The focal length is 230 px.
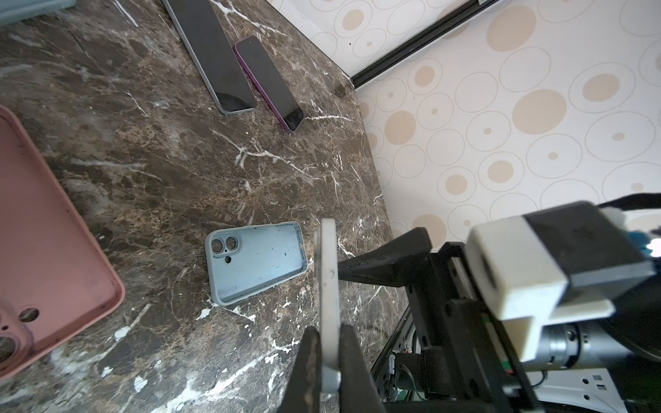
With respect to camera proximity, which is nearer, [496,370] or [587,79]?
[496,370]

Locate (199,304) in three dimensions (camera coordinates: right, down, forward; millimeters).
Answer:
(-125, 90, 226)

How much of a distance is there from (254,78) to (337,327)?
37.9cm

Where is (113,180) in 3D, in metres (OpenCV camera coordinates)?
(-0.180, -0.020, 0.195)

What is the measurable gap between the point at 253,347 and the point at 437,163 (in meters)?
0.683

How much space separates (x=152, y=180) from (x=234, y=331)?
165mm

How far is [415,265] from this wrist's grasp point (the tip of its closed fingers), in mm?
117

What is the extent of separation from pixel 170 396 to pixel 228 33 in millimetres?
423

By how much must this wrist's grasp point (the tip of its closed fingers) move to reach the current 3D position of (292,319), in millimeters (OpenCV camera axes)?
(-47, 94, 223)

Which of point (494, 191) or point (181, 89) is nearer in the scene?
point (181, 89)

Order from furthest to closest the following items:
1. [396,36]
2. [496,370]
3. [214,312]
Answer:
[396,36] > [214,312] > [496,370]

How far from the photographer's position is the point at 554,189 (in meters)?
0.577

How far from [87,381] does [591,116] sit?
35.88 inches

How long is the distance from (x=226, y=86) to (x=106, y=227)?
21.4 cm

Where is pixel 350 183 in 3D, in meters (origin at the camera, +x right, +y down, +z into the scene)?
(0.055, -0.052, 0.566)

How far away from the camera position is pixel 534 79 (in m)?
0.582

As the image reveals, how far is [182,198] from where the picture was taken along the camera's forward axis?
23.7cm

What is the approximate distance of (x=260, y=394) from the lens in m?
0.254

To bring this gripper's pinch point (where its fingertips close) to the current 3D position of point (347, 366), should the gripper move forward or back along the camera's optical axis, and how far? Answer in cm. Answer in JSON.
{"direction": "back", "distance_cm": 2.4}

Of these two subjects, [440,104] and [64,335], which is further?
[440,104]

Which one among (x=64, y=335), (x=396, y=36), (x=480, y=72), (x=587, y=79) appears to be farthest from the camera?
(x=396, y=36)

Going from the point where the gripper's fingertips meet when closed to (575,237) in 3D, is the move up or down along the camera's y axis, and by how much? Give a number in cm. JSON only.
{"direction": "up", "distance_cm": 4.1}

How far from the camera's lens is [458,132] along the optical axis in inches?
26.92

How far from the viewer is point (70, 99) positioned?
0.184m

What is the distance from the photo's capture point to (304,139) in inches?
17.69

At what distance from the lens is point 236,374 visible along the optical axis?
0.783 ft

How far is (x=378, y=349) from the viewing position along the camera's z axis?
48.8 centimetres
